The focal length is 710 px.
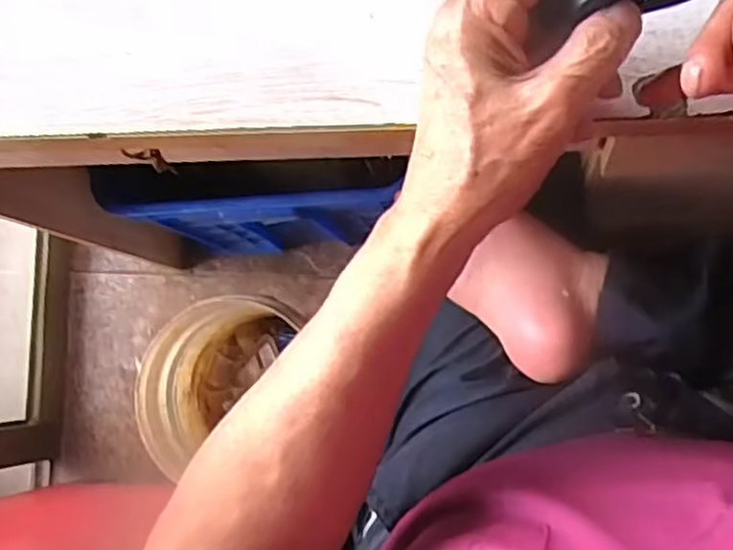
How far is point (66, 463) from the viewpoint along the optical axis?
1.21 m

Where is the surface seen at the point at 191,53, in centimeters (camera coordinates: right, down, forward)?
(-9.3, -11.7, 40.1)

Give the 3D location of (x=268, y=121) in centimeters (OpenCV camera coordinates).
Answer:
(-5.1, -7.9, 39.0)

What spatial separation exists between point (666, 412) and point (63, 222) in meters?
0.75

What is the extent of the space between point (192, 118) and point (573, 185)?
1.184 ft

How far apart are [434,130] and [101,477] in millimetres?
1128

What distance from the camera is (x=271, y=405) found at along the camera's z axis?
1.100 feet

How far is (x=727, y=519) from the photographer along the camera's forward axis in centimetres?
30.8

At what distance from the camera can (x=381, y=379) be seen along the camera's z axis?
0.34 m

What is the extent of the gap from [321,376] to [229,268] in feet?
2.86

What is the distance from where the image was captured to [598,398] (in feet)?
1.51

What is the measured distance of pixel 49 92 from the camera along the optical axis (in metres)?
0.41

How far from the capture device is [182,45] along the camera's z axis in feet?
1.32

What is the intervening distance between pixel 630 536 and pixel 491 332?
0.23 metres

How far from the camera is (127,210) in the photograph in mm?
887

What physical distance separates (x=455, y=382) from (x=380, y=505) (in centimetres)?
10.9

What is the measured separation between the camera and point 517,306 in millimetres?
509

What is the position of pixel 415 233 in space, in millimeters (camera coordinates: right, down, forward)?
(21, -16, 306)
